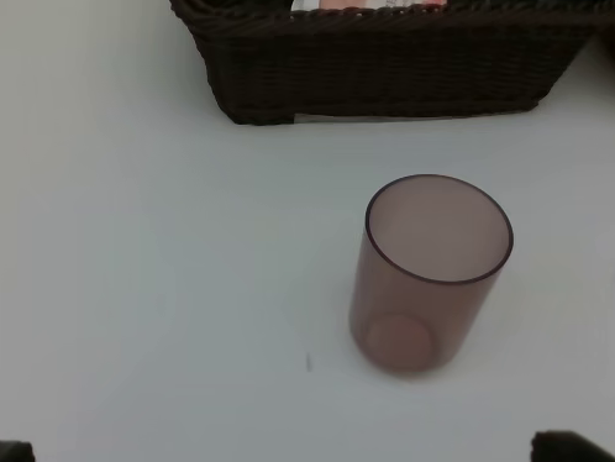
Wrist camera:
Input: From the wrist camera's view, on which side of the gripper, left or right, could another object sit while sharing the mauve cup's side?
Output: right
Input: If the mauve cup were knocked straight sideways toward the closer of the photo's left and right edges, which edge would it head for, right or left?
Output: right
